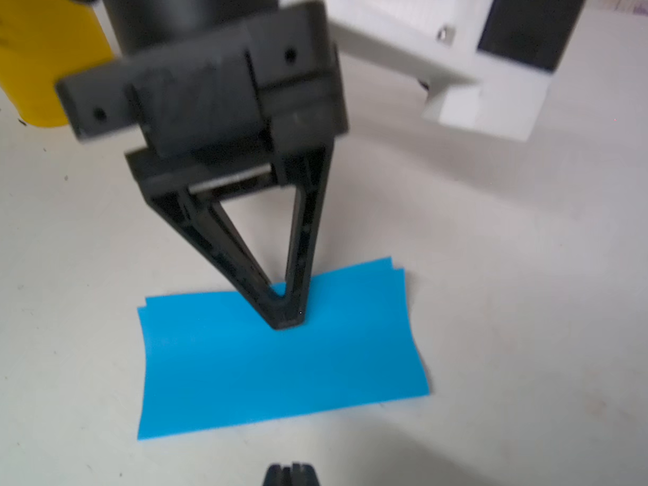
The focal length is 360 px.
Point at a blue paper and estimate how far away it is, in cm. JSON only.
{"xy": [232, 371], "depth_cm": 16.0}
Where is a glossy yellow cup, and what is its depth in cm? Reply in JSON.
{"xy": [34, 35], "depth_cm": 24.2}
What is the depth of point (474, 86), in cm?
12.1
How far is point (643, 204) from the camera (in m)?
0.187
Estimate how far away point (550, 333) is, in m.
0.155
